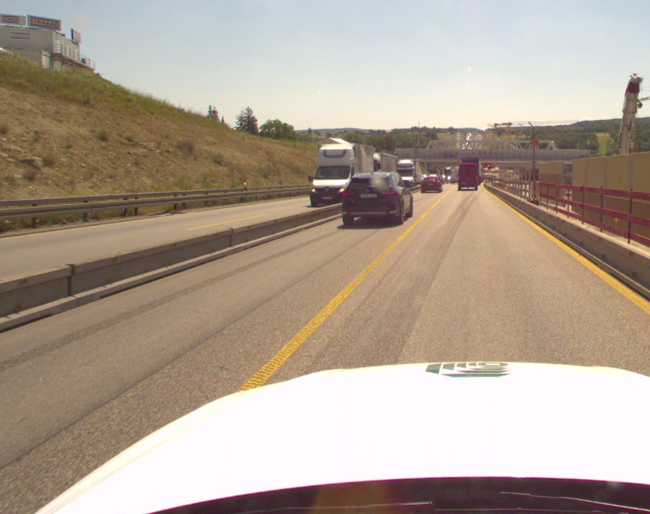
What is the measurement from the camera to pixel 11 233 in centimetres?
1663

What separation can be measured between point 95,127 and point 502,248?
31.1m

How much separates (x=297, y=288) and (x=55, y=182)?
21404mm

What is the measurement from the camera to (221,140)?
5028cm

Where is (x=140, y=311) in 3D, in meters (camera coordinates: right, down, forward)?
(-1.97, 0.55, 6.70)

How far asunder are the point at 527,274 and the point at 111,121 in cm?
3564

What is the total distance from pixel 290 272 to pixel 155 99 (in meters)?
42.0

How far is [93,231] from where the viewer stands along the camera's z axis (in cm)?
1719

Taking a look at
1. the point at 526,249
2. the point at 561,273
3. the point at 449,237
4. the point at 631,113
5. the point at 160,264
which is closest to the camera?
the point at 561,273

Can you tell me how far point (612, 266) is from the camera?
6.73 metres

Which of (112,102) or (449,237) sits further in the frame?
(112,102)

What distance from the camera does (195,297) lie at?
23.7 ft

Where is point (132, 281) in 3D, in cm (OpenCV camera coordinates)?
(-247, 26, 798)

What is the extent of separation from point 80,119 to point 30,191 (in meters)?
12.5

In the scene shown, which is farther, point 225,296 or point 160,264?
point 160,264

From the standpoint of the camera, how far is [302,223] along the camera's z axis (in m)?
15.0

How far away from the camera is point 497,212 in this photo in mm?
19014

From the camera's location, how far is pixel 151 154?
35768 mm

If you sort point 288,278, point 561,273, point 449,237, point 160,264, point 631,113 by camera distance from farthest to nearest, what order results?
point 631,113 → point 449,237 → point 160,264 → point 288,278 → point 561,273

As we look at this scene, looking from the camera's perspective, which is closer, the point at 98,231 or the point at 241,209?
the point at 98,231

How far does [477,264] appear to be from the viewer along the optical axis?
26.9 ft

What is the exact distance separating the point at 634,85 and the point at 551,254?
37.4 metres

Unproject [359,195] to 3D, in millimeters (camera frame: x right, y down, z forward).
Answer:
(1068, -1688, 14539)
